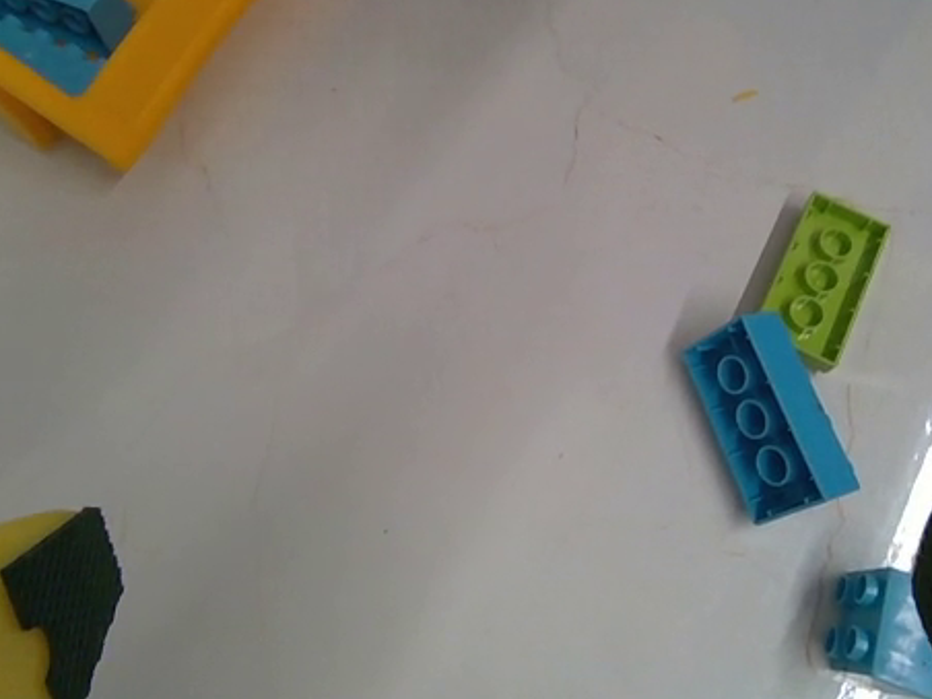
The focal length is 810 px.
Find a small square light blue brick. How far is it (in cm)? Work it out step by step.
Pixel: (873, 638)
Edge pixels: (882, 568), (882, 691)
Span in pixels = 691 − 568 = 123 px
Actual span ≈ 3.4 cm
Distance from the camera = focal length × actual span ÷ span in pixels = 810 × 3.4 ÷ 123 = 22.4 cm
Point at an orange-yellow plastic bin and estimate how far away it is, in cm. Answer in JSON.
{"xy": [145, 64], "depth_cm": 30.8}
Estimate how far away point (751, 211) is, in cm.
32.6
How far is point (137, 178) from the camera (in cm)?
33.2
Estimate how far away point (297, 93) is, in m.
0.35
